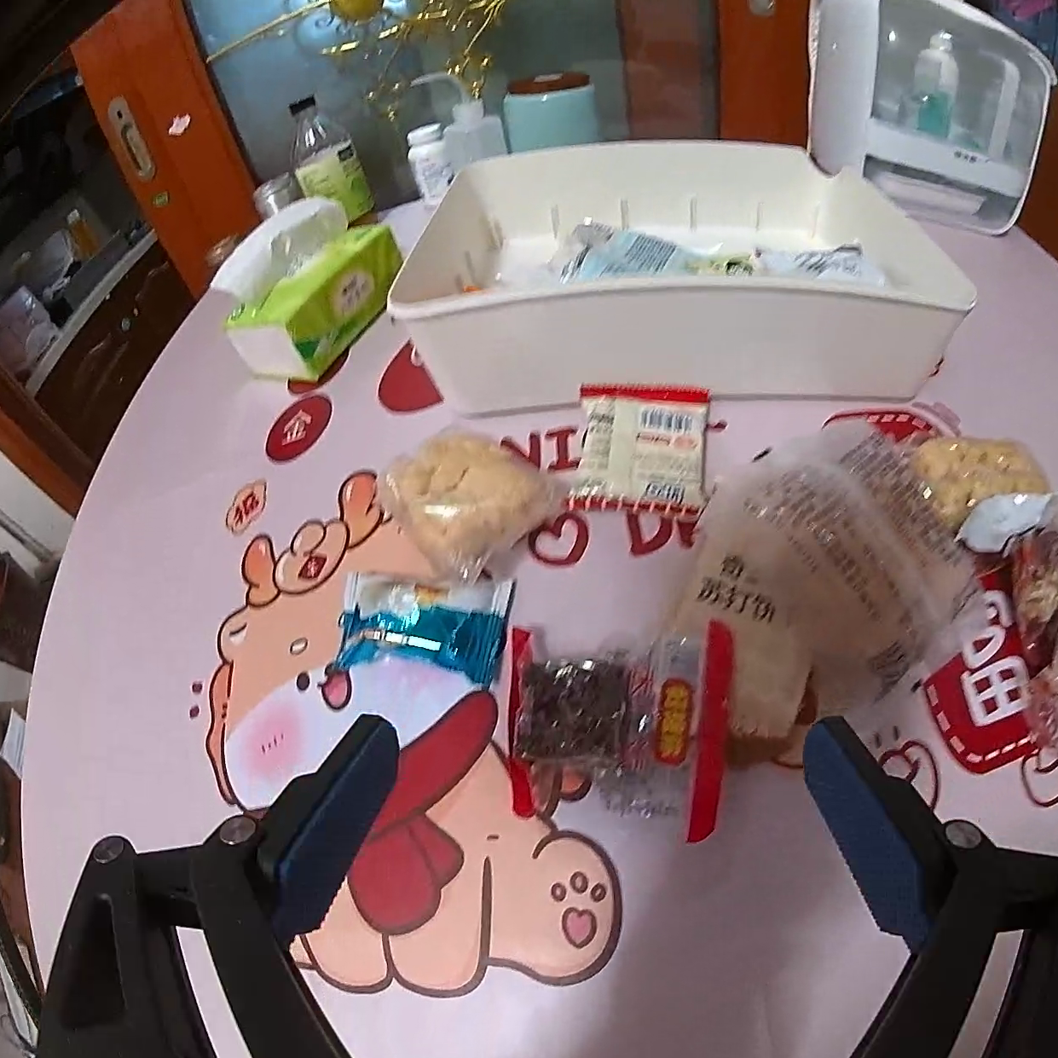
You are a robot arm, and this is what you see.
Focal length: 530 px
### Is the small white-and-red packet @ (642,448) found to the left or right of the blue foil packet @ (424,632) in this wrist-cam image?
Right.

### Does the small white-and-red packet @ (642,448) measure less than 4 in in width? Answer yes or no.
Yes.

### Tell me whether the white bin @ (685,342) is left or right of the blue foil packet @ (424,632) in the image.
Right.

